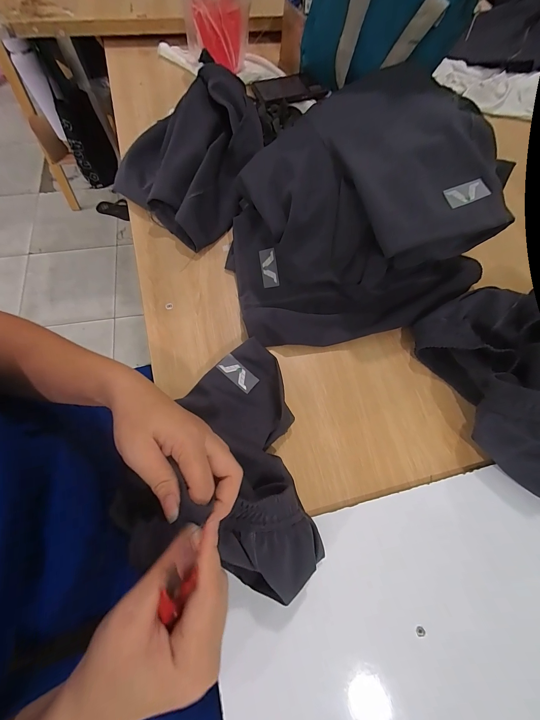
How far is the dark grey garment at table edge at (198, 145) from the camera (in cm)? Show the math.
Opposite edges: (242, 82), (145, 209)
Actual size ~ 28.0 cm
Size in pixels = sqrt((242 - 145)**2 + (209 - 82)**2) = 160 px
Focal length ~ 290 px
Depth = focal length * actual size / size in pixels = 290 * 28.0 / 160 = 50.8 cm
